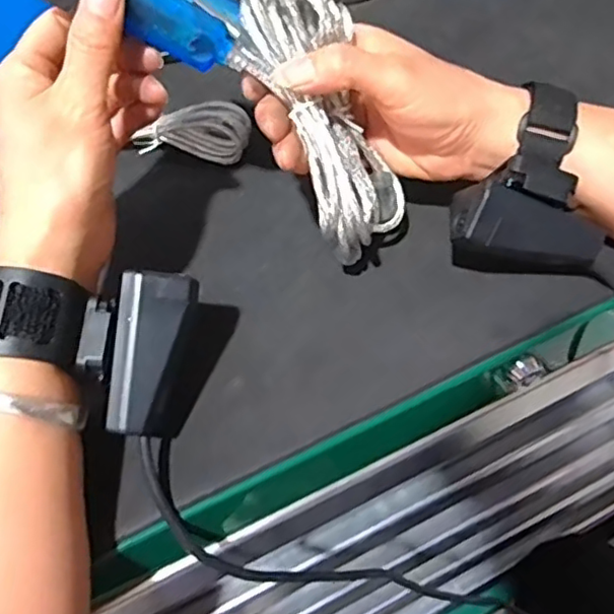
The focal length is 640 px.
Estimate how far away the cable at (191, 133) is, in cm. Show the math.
Opposite edges: (133, 134), (245, 150)
Actual size ≈ 7.8 cm
Size in pixels = √((245 − 133)² + (150 − 134)²) = 113 px
Depth = focal length × actual size ÷ size in pixels = 640 × 7.8 ÷ 113 = 44.2 cm
